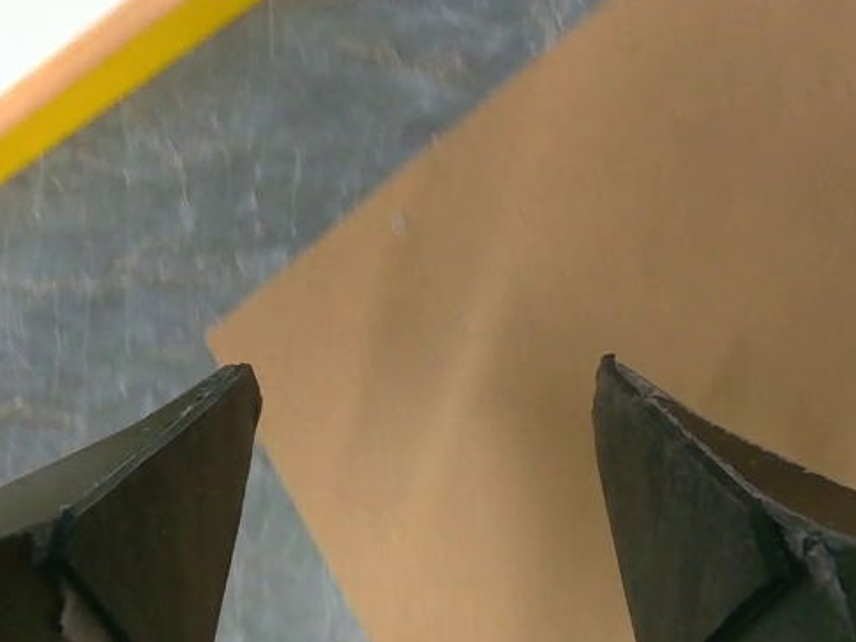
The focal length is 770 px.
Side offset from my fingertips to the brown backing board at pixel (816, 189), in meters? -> right: 0.095 m
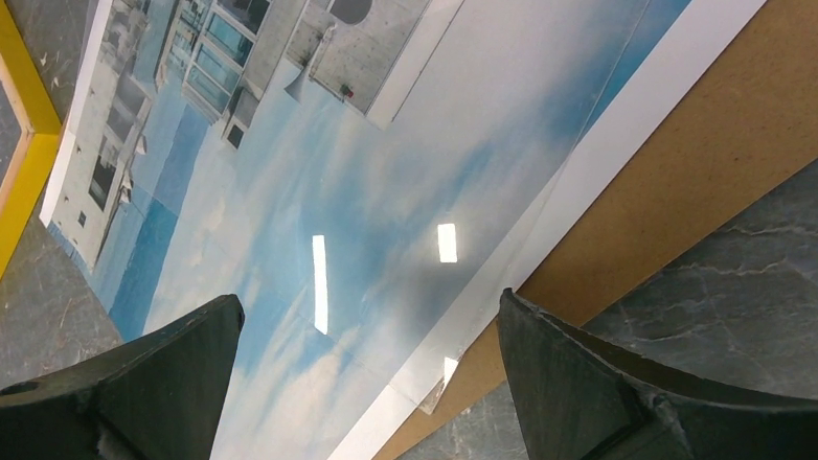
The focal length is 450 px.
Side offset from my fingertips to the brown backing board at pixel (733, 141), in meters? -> right: 0.097 m
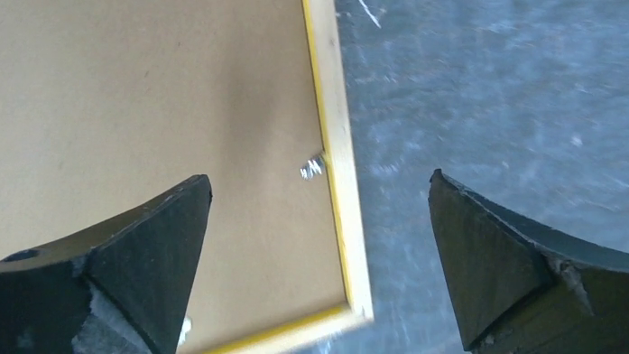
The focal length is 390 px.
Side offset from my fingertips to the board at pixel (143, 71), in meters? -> left: 0.094 m
